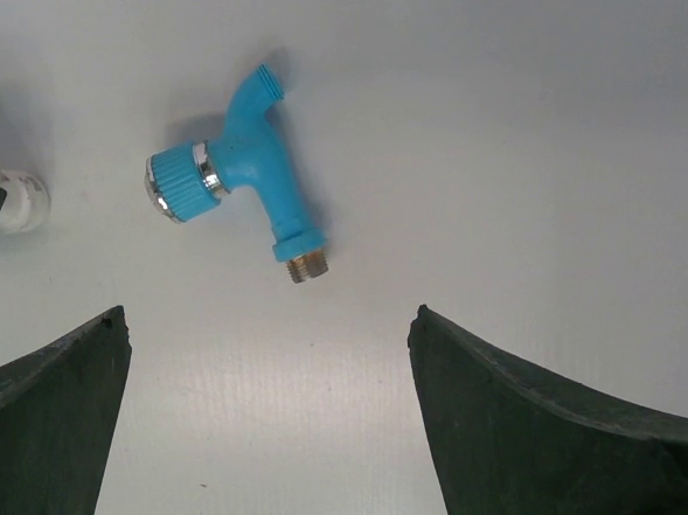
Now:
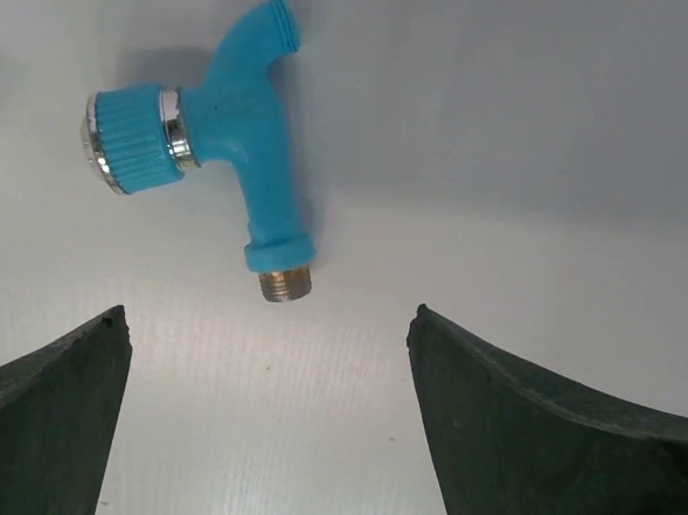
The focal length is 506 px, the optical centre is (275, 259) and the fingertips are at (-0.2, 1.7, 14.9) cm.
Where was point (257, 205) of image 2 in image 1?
[275, 211]
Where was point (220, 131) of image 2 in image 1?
[237, 163]
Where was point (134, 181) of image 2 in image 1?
[185, 209]
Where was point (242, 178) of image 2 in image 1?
[261, 195]
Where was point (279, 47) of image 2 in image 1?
[269, 97]
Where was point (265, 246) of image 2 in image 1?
[286, 240]
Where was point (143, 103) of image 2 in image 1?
[182, 155]
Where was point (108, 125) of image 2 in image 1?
[161, 174]
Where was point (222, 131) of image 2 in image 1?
[239, 162]
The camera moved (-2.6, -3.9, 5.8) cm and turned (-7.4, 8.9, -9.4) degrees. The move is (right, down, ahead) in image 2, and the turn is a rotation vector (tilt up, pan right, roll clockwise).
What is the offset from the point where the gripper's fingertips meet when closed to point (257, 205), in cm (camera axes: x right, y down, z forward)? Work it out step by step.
Same point in image 1: (275, 211)
Lens distortion: small
With the camera's turn undone = (275, 211) rotated by (7.4, -8.9, 9.4) degrees = (209, 137)
Parallax in y = 137 − 205 = -68 px
Pixels from centre = 137 − 259 = -122 px
Depth = (focal length × move down − pixels from centre × move ahead) / parallax = (506 × (-3.9) − (-122) × 5.8) / (-68) = (-1973.4 − (-707.6)) / (-68) = -1265.8 / (-68) = 18.6 cm
Right of the camera = (x − centre x) × depth / focal length = (257 − 275) × 18.6 / 506 = -0.7 cm
Down from the camera = (y − centre y) × depth / focal length = (205 − 259) × 18.6 / 506 = -2.0 cm
From the fingertips = (right, down, depth) − fingertips = (-0.7, -2.0, 18.6) − (-0.2, 1.7, 14.9) = (-0.5, -3.7, 3.7) cm
If I closed now, would that point be between the fingertips? no
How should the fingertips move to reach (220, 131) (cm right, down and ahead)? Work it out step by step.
Same point in image 1: (237, 163)
Lens distortion: small
With the camera's turn undone = (237, 163) rotated by (7.4, -8.9, 9.4) degrees = (177, 78)
Parallax in y = 78 − 131 = -53 px
Pixels from centre = 78 − 259 = -181 px
Depth = (focal length × move down − pixels from centre × move ahead) / parallax = (506 × (-3.9) − (-181) × 5.8) / (-53) = (-1973.4 − (-1049.8)) / (-53) = -923.6 / (-53) = 17.4 cm
Right of the camera = (x − centre x) × depth / focal length = (220 − 275) × 17.4 / 506 = -1.9 cm
Down from the camera = (y − centre y) × depth / focal length = (131 − 259) × 17.4 / 506 = -4.4 cm
From the fingertips = (right, down, depth) − fingertips = (-1.9, -4.4, 17.4) − (-0.2, 1.7, 14.9) = (-1.7, -6.1, 2.5) cm
If I closed now, would that point be between the fingertips? no
